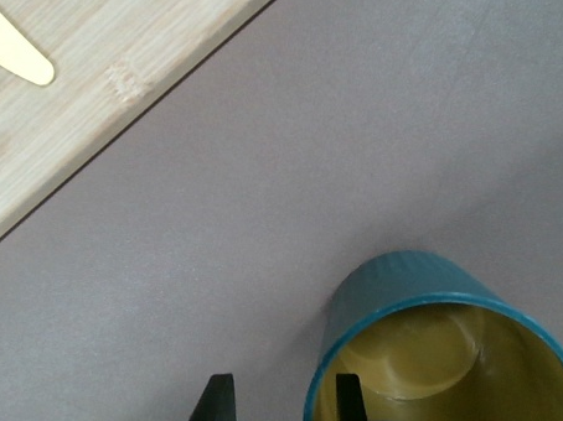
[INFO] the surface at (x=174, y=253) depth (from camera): 24.0 centimeters.
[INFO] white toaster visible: False.
